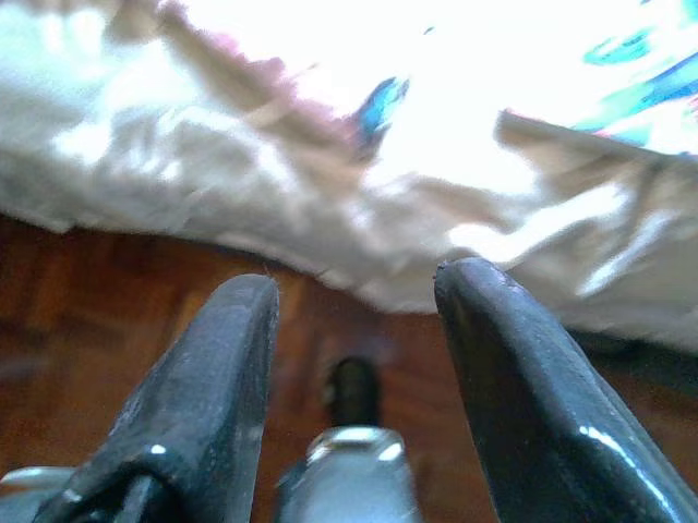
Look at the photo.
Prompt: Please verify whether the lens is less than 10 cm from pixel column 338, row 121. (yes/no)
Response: no

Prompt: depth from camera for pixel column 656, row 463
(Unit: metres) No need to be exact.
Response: The distance between the lens and pixel column 656, row 463 is 0.05 m.

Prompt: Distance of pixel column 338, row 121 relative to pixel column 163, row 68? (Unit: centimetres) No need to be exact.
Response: Going straight from pixel column 163, row 68 to pixel column 338, row 121 covers 9 cm.

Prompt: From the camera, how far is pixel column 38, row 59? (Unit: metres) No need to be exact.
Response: The camera is separated from pixel column 38, row 59 by 0.23 m.

